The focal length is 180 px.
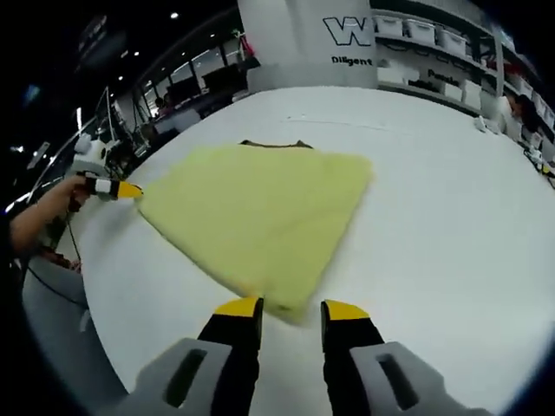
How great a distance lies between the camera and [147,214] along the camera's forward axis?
241mm

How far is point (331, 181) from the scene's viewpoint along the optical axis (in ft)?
0.663

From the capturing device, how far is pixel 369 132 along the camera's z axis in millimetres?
303

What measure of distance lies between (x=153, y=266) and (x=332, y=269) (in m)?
0.200

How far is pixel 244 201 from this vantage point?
208 mm

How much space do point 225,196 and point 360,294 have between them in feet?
0.613

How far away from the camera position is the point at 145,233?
214 mm

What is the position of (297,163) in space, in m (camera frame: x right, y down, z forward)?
(0.012, -0.072, 0.239)

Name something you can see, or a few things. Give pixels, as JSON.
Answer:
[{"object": "white table", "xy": [451, 225]}]

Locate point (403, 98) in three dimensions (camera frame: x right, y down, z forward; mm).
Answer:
(491, -504, 539)

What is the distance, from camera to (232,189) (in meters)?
0.229

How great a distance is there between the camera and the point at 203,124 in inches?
23.31

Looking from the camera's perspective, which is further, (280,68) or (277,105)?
(280,68)

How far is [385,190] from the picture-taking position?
192 millimetres

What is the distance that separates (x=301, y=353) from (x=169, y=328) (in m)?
0.120

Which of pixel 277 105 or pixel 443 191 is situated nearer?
pixel 443 191

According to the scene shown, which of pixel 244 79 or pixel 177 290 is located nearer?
pixel 177 290

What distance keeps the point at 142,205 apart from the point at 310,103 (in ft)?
1.773
